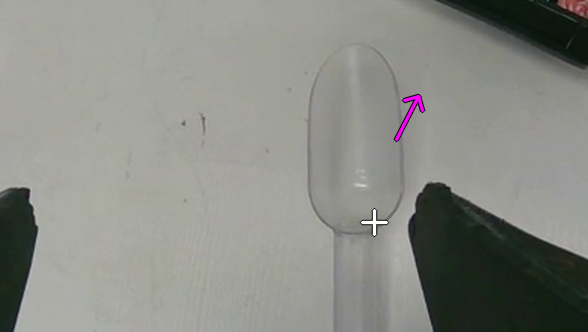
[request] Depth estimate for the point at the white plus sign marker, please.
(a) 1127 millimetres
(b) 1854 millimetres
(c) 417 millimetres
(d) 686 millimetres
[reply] (c) 417 millimetres
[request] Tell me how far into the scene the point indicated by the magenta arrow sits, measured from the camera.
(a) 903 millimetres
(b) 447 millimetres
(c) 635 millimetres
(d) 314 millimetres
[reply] (b) 447 millimetres
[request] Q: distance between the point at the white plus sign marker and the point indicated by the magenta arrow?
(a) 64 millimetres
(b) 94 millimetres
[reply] (b) 94 millimetres
